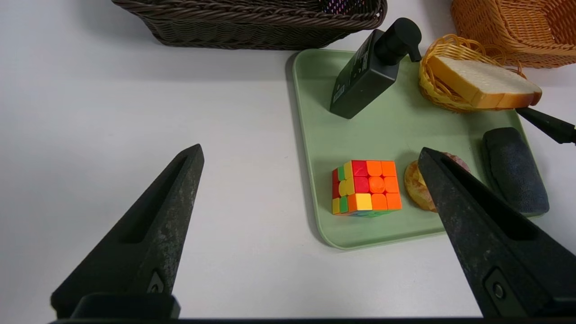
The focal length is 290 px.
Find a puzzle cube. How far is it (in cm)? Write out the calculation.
Location: (365, 179)
Endpoints: (332, 189), (398, 189)
Size in pixels = 398 - 332 = 66 px
Physical size: about 7.4 cm
Distance from the camera = focal length * physical size / size in pixels = 290 * 7.4 / 66 = 32.5 cm
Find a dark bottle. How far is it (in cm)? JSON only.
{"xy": [366, 77], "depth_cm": 30.6}
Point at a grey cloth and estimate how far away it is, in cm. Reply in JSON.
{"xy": [510, 167], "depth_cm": 39.6}
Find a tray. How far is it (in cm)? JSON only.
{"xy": [401, 125], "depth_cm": 41.5}
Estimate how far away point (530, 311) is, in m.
0.067
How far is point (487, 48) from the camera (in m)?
0.445
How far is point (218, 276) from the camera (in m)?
0.298
